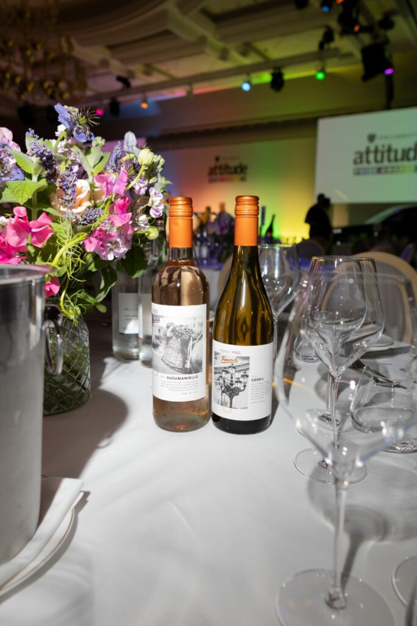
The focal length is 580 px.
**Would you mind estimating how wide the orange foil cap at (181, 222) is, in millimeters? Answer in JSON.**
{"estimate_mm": 26}

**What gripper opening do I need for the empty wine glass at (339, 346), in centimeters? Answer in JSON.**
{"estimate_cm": 7.7}

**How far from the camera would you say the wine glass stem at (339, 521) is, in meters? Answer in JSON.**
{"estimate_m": 0.458}

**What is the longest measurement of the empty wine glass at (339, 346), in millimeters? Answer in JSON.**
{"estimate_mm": 252}

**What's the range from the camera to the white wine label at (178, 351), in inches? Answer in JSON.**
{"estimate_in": 26.8}

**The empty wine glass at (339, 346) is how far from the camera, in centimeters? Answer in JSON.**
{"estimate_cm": 67.4}

